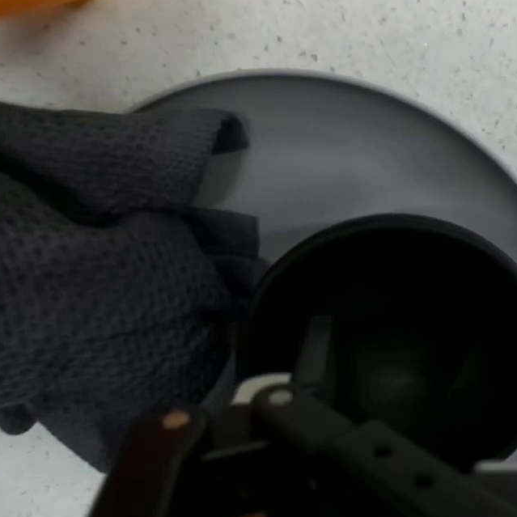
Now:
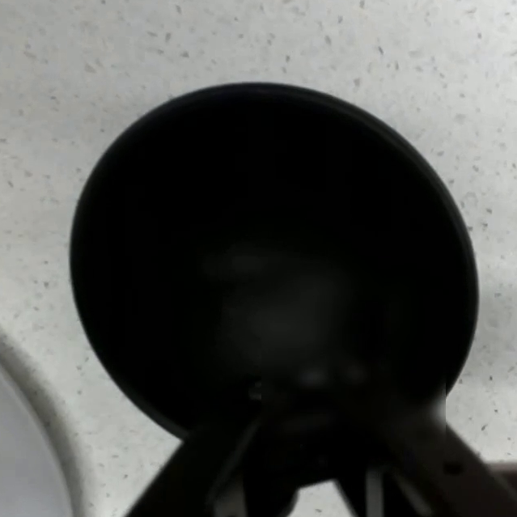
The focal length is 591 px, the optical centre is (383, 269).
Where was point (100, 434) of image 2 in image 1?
out of view
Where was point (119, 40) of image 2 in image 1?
out of view
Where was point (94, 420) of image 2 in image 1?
out of view
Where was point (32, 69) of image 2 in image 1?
out of view
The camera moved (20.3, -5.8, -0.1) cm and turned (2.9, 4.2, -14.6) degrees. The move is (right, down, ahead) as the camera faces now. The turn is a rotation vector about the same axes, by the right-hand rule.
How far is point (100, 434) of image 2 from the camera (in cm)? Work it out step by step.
Match in image 1: out of view, so can't triangulate
Depth by eye ≈ 27.6 cm
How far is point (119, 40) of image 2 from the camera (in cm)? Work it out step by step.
Match in image 1: out of view, so can't triangulate
Depth by eye ≈ 21.3 cm
